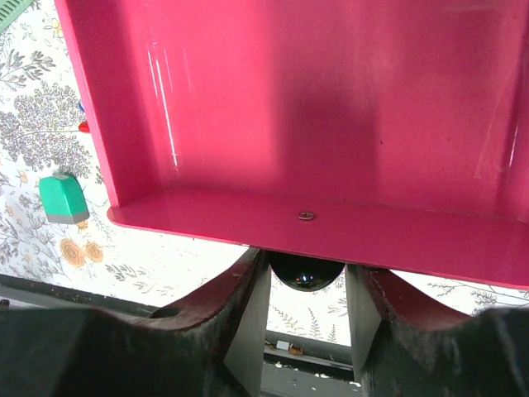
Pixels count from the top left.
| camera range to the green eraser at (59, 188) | 38 cm |
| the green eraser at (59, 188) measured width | 4 cm |
